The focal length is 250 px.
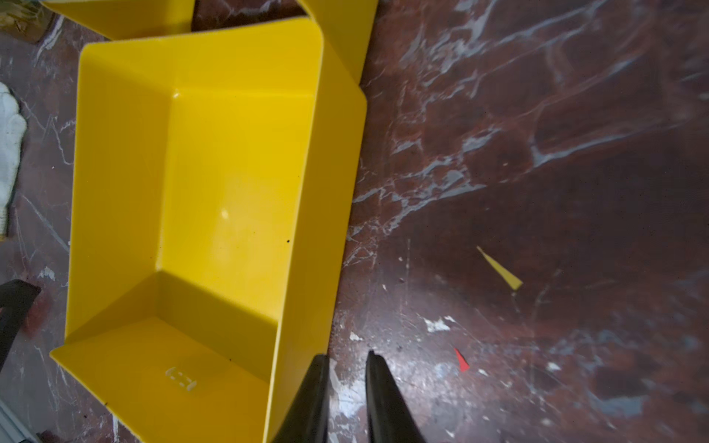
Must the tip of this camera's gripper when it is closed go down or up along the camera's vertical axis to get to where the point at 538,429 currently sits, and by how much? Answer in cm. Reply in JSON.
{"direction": "down", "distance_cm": 4.2}

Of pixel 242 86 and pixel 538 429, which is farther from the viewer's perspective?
pixel 242 86

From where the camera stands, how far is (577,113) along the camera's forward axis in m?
0.11

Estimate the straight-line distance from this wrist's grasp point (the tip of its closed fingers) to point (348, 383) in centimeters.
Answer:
7.7

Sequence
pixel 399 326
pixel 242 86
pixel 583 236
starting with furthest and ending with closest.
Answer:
1. pixel 242 86
2. pixel 399 326
3. pixel 583 236

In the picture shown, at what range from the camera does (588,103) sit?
0.11 m

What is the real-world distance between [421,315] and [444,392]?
40mm

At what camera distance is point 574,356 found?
0.11 metres

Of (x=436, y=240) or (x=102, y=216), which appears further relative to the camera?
(x=102, y=216)

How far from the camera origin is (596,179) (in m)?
0.11

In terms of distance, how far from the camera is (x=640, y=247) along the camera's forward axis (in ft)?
0.34

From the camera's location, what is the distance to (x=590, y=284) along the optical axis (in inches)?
4.32

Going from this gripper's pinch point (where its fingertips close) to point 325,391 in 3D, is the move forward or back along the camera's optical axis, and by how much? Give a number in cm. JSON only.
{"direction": "back", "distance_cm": 1.8}

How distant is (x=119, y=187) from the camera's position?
7.75 inches

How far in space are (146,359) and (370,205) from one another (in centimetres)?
19.4

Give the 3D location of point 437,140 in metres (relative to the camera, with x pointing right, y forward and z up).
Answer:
(0.049, 0.133, 0.041)

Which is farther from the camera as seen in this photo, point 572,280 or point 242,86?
point 242,86

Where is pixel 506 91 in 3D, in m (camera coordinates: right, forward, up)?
(0.077, 0.120, 0.059)

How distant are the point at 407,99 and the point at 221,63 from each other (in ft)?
0.35

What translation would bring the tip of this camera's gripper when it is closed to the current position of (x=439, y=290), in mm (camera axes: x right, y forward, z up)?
(50, 40, 17)

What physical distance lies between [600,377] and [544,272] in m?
0.05

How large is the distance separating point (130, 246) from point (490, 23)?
11.33 inches

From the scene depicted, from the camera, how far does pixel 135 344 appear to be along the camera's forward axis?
0.638 feet

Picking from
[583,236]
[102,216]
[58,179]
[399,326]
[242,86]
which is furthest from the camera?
[58,179]

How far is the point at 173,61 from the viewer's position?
156mm

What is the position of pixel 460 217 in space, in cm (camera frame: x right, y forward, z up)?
(6.0, 13.0, 0.3)

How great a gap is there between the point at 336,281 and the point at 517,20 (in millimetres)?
154
